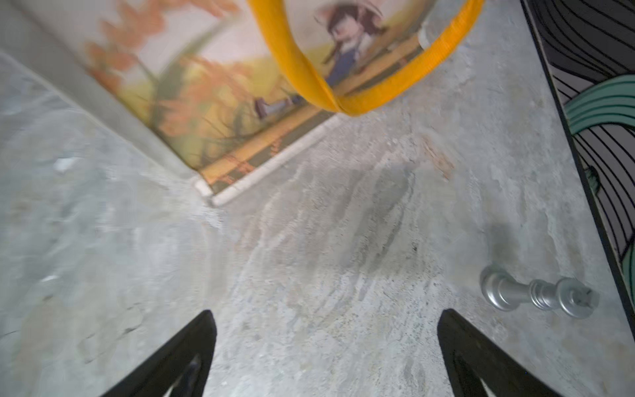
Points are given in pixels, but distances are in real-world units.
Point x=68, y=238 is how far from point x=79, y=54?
roughly 208 mm
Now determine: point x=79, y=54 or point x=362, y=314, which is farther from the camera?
point x=362, y=314
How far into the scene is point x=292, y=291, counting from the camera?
roughly 207 mm
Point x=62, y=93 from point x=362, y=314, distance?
roughly 235 mm
